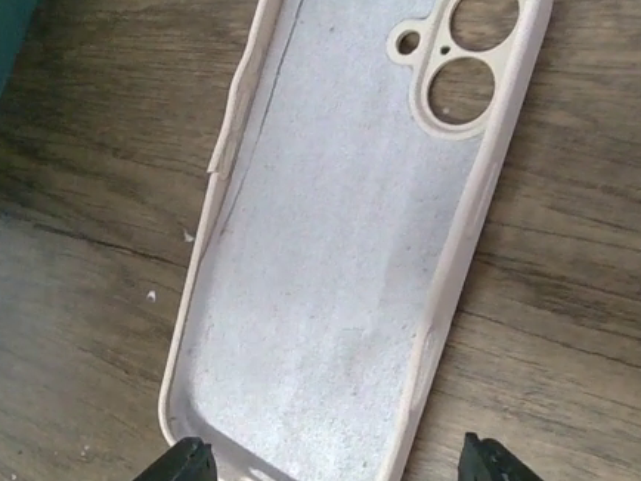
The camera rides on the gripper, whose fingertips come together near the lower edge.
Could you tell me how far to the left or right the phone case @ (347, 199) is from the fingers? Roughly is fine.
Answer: right 2 millimetres
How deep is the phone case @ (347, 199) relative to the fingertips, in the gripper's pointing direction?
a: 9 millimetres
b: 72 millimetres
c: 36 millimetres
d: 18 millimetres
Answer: b
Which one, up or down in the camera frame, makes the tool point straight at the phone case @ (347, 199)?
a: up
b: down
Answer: a
